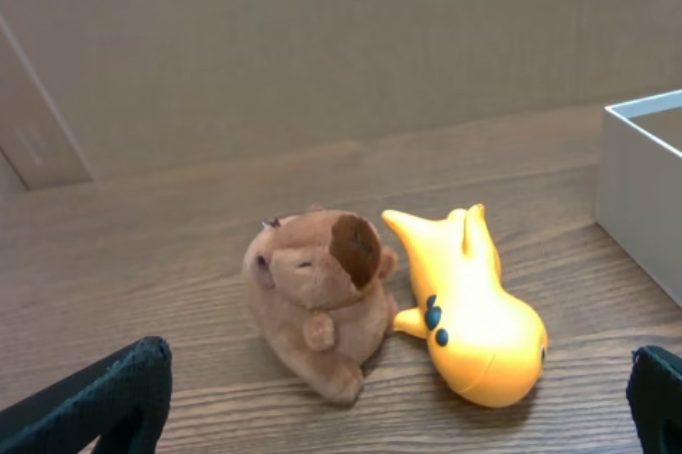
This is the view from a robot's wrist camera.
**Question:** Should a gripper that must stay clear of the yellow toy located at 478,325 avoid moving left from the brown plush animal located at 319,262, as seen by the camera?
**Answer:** No.

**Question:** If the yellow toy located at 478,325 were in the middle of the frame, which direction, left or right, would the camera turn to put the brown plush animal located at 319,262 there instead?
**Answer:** Left.

